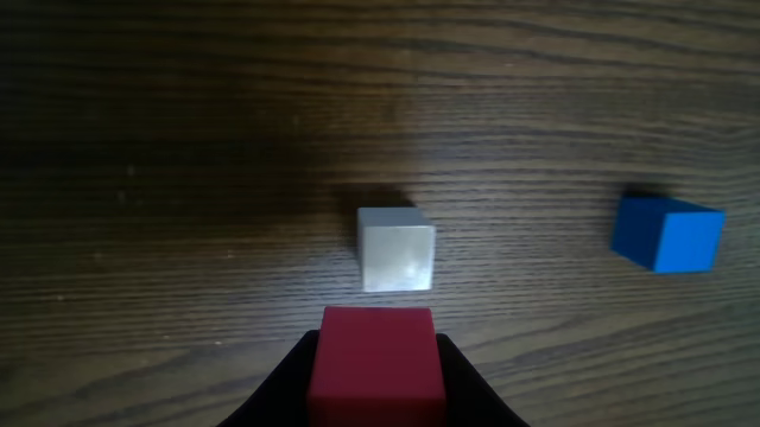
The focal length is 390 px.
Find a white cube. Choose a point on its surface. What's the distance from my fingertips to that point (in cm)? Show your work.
Where the fingertips would meet: at (372, 356), depth ≈ 9.6 cm
White cube: at (394, 250), depth ≈ 14.1 cm
Ahead = object depth - fingertip depth = 14.1 - 9.6 = 4.5 cm
Right of the fingertips ≈ 0.8 cm
Down from the fingertips ≈ -2.2 cm
Total distance = sqrt(ahead^2 + right^2 + down^2) = sqrt(4.5^2 + 0.8^2 + (-2.2)^2) = 5.1 cm
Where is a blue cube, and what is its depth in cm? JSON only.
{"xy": [665, 233], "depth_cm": 15.2}
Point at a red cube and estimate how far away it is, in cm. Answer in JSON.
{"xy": [374, 355], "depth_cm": 8.0}
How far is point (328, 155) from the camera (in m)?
0.15
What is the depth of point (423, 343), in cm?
8.3
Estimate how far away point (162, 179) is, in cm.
14.9
